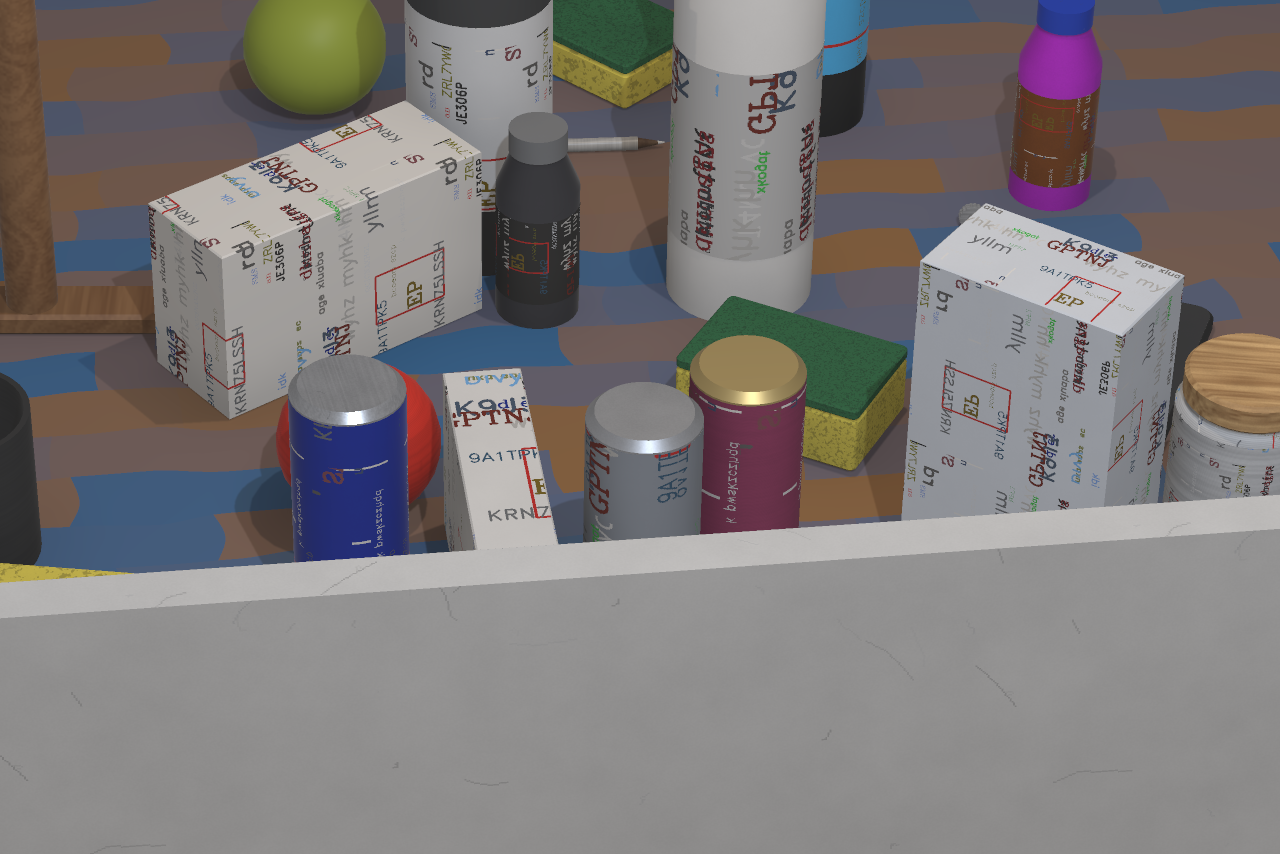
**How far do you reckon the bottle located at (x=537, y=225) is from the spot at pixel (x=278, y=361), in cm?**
15 centimetres.

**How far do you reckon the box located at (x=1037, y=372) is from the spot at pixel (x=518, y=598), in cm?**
44 centimetres.

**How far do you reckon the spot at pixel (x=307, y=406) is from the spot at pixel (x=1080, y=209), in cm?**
56 centimetres.

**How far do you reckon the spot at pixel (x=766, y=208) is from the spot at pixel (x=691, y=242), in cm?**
5 centimetres.

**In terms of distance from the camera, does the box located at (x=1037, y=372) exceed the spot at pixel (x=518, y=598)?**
Yep.

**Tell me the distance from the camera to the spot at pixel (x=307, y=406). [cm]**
178 centimetres.

